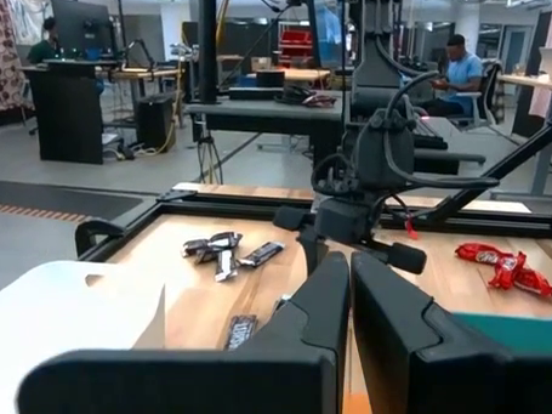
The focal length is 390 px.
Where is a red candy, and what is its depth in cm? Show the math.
Location: (513, 274)
Edge pixels: (503, 288), (510, 254)
Size in the image = √((510 - 503)² + (288 - 254)²) = 35 px
True size ≈ 4.9 cm
Depth = focal length × true size / size in the image = 390 × 4.9 / 35 = 54.6 cm
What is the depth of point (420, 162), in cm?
101.5
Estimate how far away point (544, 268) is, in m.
0.587
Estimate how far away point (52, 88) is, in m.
3.778
